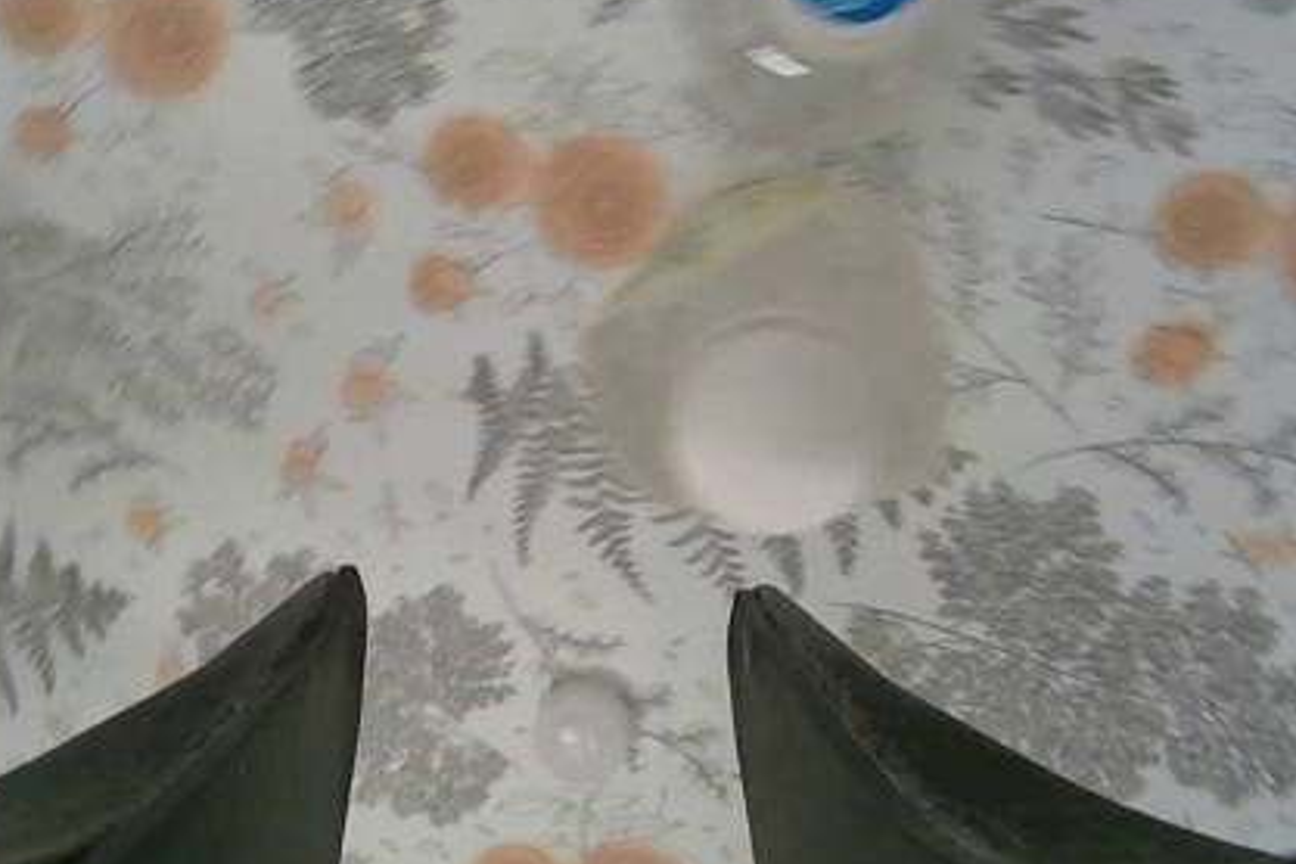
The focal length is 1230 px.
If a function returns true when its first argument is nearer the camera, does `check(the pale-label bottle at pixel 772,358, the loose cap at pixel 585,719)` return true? Yes.
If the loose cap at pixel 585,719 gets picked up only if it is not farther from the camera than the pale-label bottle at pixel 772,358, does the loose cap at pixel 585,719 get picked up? No.
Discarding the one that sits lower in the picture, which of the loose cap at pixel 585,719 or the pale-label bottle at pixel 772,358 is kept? The pale-label bottle.
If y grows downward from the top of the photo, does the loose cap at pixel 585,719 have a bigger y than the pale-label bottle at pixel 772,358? Yes.
